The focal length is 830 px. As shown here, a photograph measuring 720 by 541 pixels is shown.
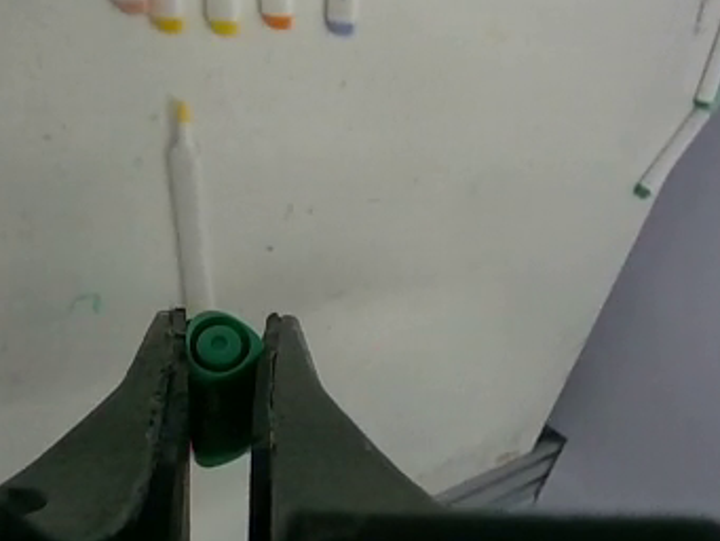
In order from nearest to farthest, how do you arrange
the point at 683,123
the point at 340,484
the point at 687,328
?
the point at 340,484, the point at 683,123, the point at 687,328

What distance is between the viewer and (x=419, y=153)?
446mm

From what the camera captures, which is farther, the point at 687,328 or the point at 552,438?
the point at 552,438

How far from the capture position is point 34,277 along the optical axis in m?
0.30

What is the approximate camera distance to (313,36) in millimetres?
345

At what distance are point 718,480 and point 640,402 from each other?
0.300 feet

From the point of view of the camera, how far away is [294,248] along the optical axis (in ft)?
1.34

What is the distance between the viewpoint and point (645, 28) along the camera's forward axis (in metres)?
0.57

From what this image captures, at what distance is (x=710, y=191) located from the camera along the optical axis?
0.76m

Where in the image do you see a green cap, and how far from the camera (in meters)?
(218, 394), 0.132 meters

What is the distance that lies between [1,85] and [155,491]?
0.710 feet

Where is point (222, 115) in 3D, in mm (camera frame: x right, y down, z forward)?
(-57, -64, 331)

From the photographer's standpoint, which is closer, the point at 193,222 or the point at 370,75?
the point at 193,222

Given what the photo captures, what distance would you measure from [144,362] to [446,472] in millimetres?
625

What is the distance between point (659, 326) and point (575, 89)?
0.34 meters

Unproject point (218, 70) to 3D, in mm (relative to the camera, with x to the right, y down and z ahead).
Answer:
(-56, -79, 317)

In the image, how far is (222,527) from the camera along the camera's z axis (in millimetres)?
497

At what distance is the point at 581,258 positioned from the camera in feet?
2.27
